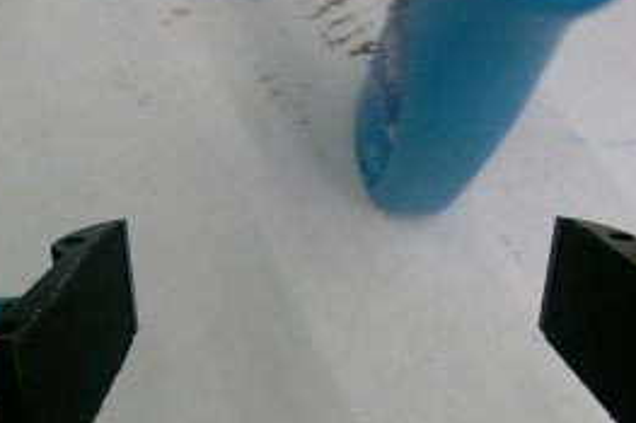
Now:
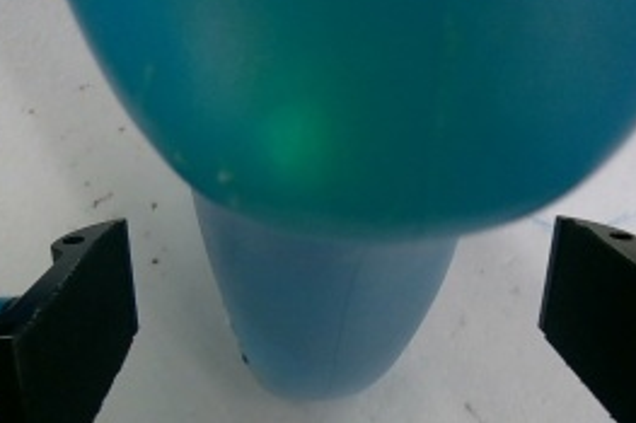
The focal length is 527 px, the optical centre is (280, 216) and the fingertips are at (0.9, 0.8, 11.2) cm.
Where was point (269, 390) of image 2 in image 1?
[377, 206]
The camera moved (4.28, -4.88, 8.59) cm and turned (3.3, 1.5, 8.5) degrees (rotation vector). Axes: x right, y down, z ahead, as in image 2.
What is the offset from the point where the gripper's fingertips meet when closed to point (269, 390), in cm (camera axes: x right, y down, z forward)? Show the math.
Match in image 1: (377, 206)
Lens distortion: small
Without the rotation = (377, 206) rotated by (-3.3, -1.5, -8.5) degrees = (363, 223)
Parallax in y = 223 - 390 = -167 px
Pixels from centre = 223 - 216 = 7 px
Depth = (focal length * move down - pixels from centre * move ahead) / parallax = (527 * (-4.88) - 7 * 8.59) / (-167) = (-2571.76 - 60.13) / (-167) = -2631.89 / (-167) = 15.8 cm
Right of the camera = (x - centre x) * depth / focal length = (269 - 280) * 15.8 / 527 = -0.3 cm
Down from the camera = (y - centre y) * depth / focal length = (390 - 216) * 15.8 / 527 = 5.2 cm
Offset = (right, down, depth) - fingertips = (-0.3, 5.2, 15.8) - (0.9, 0.8, 11.2) = (-1.2, 4.4, 4.6) cm
Would closing now pinch that exact spot? no
